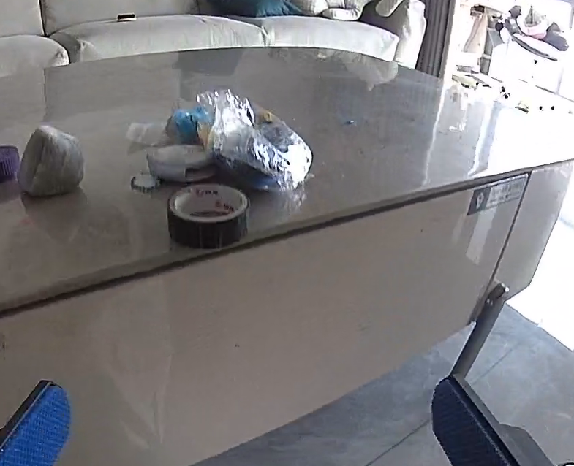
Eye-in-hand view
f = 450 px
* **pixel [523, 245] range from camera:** 21.4 in
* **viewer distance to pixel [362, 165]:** 14.6 in
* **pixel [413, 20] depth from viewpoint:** 78.3 in
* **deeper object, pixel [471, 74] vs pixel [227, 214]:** pixel [471, 74]
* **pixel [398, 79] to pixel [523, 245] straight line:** 14.5 in
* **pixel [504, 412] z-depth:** 25.5 in
